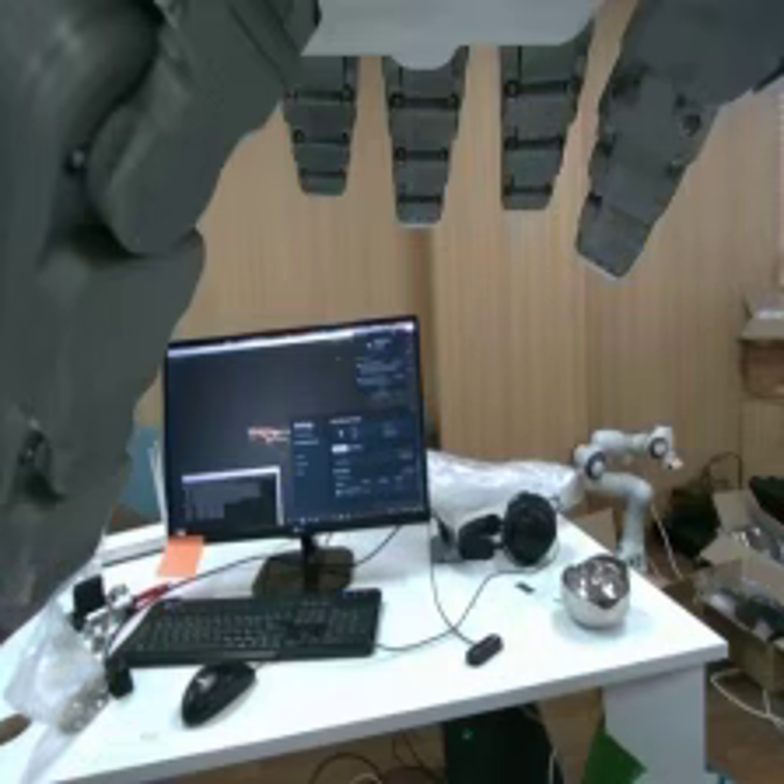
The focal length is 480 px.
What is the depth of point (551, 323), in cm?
254.8
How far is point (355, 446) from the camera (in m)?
1.001
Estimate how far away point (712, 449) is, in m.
3.057
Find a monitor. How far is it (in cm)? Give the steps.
Position in the image: (306, 435)
Opposite edges: (167, 448), (422, 433)
Size in the image = √((422 − 167)² + (448 − 433)²) = 255 px
Real size ≈ 53.4 cm
Distance from the camera = focal length × real size / size in the image = 480 × 53.4 / 255 = 100.5 cm
